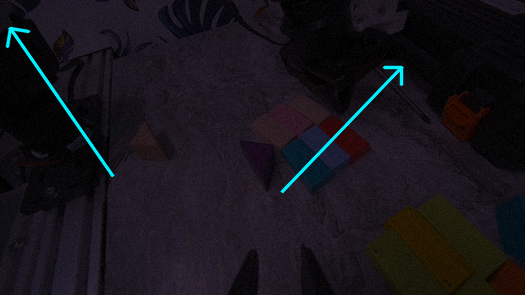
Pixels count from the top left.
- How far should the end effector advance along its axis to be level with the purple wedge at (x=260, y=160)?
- Approximately 12.7 centimetres.
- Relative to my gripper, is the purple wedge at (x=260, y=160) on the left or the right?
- Left.
